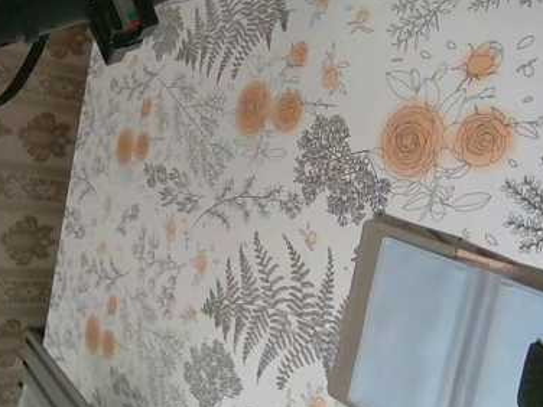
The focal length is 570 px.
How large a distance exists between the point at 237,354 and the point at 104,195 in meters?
0.28

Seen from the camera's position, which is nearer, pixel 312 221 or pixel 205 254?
pixel 312 221

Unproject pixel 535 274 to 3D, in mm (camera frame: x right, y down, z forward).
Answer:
(115, 31, 255)

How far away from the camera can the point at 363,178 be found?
0.33m

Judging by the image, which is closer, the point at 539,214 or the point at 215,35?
the point at 539,214

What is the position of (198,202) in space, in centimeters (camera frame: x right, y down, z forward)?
(-6.1, -0.1, 46.6)

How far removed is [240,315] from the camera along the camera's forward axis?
41.1cm

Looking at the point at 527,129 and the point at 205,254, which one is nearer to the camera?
the point at 527,129

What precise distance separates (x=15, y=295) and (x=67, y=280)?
0.422 ft

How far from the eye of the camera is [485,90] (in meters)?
0.28

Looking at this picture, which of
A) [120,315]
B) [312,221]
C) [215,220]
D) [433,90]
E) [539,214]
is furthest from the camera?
[120,315]

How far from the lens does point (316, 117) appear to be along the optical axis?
1.203 ft

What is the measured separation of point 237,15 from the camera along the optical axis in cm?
44.5

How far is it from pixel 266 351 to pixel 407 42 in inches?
8.58

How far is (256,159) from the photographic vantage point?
1.351 ft

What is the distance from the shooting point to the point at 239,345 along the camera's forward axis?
0.41m

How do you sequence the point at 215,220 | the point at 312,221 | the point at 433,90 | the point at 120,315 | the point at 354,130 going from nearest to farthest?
the point at 433,90 → the point at 354,130 → the point at 312,221 → the point at 215,220 → the point at 120,315

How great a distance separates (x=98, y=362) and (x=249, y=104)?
0.33 m

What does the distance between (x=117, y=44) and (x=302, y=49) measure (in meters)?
0.14

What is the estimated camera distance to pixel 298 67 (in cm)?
38.4

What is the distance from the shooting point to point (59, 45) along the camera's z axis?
0.72 meters

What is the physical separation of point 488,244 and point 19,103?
0.63m

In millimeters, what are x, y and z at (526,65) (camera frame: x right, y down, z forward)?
(118, -64, 262)
